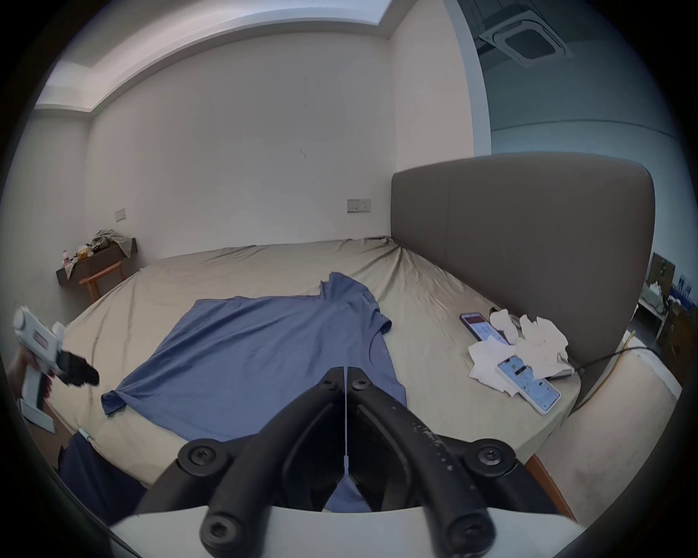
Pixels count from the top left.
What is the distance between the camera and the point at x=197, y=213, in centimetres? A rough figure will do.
Approximately 126 centimetres.

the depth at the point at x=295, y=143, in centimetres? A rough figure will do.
Close to 123 centimetres.

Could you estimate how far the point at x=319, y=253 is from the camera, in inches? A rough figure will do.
Somewhere near 47 inches.

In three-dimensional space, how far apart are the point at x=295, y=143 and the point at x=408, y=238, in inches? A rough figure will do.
They're about 41 inches apart.

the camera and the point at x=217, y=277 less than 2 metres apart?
yes

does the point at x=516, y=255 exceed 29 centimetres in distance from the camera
yes

